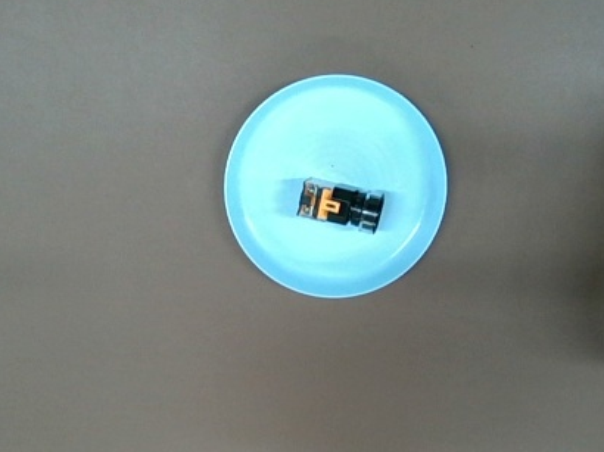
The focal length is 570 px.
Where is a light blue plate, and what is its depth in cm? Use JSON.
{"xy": [351, 131], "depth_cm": 47.4}
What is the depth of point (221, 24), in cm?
45.3
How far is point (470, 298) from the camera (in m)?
0.525
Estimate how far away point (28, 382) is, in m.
0.560
